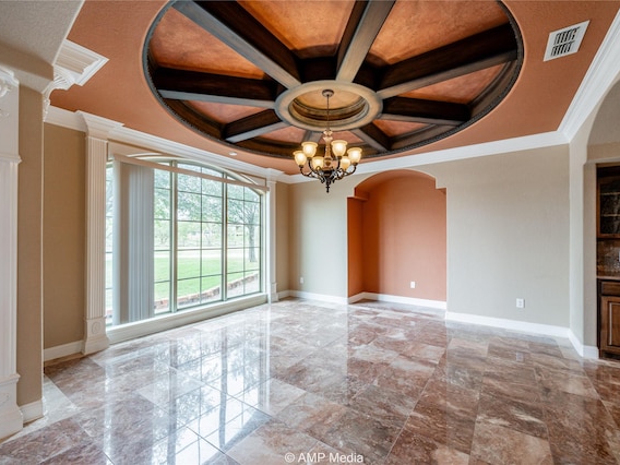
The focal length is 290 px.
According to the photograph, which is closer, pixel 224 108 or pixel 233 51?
pixel 233 51

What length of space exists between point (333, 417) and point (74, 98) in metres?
3.85

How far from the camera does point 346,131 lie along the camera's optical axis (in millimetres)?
3926

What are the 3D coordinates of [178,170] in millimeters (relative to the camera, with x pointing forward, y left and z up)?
(4501, 1991, 940)

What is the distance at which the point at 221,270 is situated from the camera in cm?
535

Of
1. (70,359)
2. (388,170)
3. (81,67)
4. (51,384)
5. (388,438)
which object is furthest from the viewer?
(388,170)

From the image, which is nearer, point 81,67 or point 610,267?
point 81,67

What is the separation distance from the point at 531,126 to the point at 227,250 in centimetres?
502

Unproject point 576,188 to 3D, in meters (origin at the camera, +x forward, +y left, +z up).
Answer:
(3.31, -3.23, 0.53)

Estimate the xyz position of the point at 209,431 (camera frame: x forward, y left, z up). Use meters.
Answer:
(2.07, 0.71, -1.41)

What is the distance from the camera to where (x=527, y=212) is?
391cm

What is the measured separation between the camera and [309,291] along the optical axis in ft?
21.1

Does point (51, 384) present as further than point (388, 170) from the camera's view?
No

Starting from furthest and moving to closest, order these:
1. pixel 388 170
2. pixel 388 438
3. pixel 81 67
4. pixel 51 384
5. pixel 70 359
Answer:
1. pixel 388 170
2. pixel 70 359
3. pixel 51 384
4. pixel 81 67
5. pixel 388 438

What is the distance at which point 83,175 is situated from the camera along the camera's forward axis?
141 inches

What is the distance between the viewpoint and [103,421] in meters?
2.22

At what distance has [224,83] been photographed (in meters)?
2.93

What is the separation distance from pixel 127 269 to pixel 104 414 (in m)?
2.20

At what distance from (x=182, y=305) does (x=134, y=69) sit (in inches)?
136

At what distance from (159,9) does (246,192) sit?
4.12 meters

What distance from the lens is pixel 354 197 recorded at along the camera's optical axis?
580 cm

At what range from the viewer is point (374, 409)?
2.27m

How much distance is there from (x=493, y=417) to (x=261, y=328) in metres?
3.12
